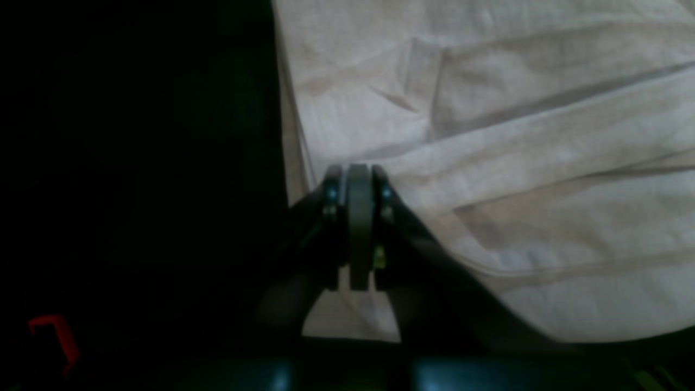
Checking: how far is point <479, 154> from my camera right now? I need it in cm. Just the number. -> 13.9
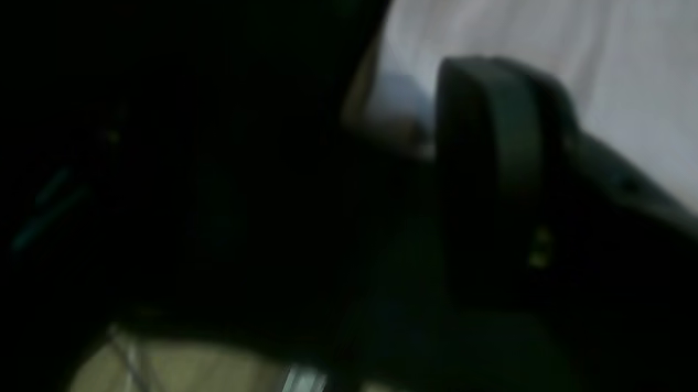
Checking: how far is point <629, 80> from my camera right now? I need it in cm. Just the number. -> 14.0
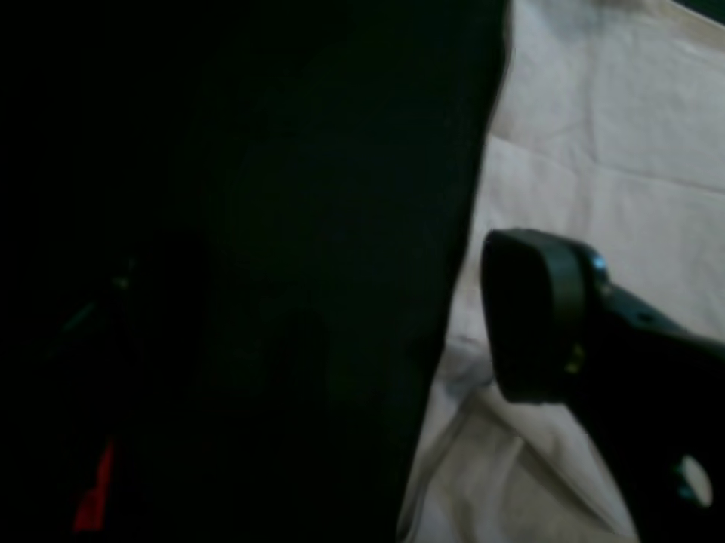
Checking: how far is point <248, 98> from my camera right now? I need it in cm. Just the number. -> 23.0
